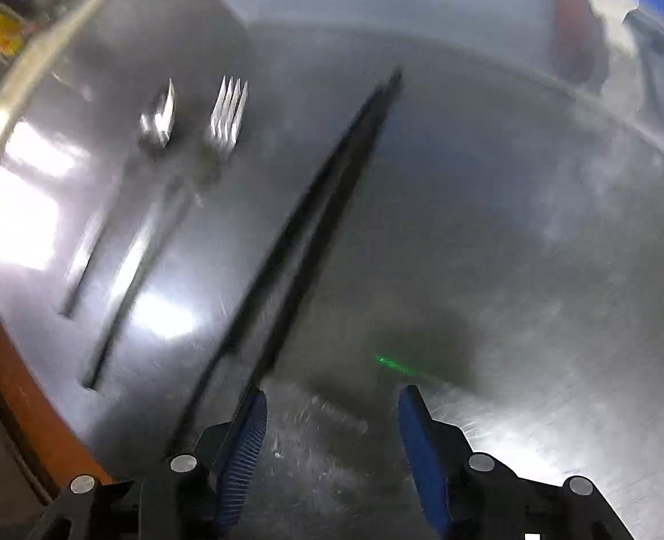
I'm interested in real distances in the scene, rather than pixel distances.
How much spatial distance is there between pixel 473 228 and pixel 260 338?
13.9 centimetres

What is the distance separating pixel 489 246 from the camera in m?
0.182

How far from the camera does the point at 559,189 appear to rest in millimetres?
178

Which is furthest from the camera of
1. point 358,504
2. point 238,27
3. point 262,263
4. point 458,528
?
point 238,27

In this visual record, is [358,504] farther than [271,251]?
No

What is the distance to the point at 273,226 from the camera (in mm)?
219

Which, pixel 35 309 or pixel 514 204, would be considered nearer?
pixel 514 204

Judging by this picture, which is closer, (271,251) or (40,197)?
(271,251)

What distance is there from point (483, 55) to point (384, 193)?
141 mm

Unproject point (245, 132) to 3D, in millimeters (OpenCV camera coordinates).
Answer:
(-64, -105, 245)

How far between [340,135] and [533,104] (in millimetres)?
137

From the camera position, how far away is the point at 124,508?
0.177ft

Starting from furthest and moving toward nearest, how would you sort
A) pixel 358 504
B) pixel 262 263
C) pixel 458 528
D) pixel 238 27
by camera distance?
pixel 238 27 > pixel 262 263 > pixel 358 504 > pixel 458 528

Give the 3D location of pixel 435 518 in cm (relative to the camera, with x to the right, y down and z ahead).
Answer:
(2.5, 5.8, 6.5)

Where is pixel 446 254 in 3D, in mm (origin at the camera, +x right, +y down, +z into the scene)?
(63, -10, 188)

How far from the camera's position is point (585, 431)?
14.2cm

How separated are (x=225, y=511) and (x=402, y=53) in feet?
0.939

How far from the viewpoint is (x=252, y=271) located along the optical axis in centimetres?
21.6

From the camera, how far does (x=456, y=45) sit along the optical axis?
0.707 ft

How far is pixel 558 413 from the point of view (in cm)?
15.0

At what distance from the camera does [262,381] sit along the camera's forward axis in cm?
19.5

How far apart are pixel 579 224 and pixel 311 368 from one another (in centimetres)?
18.1

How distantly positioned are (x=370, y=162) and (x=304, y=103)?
7.6 centimetres
